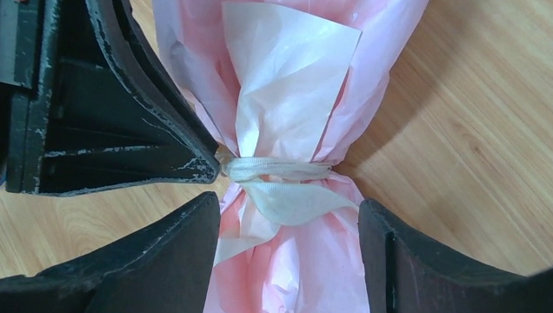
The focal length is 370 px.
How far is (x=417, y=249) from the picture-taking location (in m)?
0.086

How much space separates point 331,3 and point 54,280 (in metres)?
0.154

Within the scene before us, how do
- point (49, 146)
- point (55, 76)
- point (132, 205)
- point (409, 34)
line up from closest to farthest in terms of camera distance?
1. point (55, 76)
2. point (49, 146)
3. point (409, 34)
4. point (132, 205)

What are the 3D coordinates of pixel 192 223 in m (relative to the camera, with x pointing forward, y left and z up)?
(0.117, 0.026, -0.021)

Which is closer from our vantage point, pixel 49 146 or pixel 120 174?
pixel 49 146

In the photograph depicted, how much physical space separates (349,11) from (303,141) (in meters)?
0.065

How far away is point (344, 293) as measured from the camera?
20.3cm

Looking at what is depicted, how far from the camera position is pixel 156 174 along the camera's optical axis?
0.182 metres

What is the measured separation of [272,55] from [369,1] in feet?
0.166

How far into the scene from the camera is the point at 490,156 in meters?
0.199

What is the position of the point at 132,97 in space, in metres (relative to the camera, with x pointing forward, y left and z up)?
(0.150, 0.056, 0.023)

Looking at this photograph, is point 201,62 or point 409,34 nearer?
point 409,34

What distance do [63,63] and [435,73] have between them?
0.607 ft

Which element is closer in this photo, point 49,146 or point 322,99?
point 49,146

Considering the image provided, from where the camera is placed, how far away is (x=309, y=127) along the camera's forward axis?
0.183 m

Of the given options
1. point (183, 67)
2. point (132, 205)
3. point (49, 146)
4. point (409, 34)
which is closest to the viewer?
point (49, 146)

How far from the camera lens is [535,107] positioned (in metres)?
0.191

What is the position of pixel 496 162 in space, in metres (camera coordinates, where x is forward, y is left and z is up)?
(0.198, -0.122, -0.003)

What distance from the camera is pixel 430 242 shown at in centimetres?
9.2

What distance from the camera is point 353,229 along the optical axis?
0.204 m

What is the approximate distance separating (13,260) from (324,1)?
35.5cm

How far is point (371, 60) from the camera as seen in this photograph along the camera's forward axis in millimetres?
165
